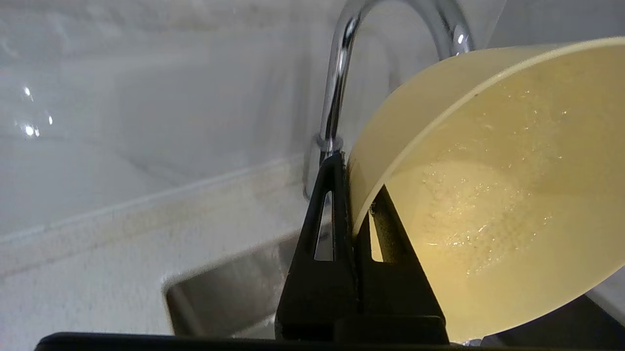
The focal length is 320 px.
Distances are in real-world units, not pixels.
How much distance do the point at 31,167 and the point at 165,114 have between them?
0.166m

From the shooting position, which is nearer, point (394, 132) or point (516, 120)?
point (394, 132)

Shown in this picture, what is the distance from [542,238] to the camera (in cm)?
15.5

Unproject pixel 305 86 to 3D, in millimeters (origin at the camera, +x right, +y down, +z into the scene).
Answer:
(-13, -149, 512)

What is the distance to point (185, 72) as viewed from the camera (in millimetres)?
414

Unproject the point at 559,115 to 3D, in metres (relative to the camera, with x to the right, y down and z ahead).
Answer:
(0.106, -0.027, 0.135)

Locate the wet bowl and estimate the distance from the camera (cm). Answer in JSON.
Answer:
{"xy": [488, 195], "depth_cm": 16.7}

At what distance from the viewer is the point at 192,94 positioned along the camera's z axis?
1.420 feet

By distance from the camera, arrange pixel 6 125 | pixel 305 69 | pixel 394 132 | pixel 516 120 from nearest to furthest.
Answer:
pixel 394 132
pixel 516 120
pixel 6 125
pixel 305 69

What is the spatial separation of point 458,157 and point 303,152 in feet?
1.426

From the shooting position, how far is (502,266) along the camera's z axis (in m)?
0.160

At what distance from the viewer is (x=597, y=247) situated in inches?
5.47

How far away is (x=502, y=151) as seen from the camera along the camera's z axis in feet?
0.514

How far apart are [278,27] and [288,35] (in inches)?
0.77

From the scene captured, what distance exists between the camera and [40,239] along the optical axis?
405 mm

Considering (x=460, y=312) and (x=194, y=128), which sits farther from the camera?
(x=194, y=128)

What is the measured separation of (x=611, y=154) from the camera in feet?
0.434

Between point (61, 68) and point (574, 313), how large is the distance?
772mm
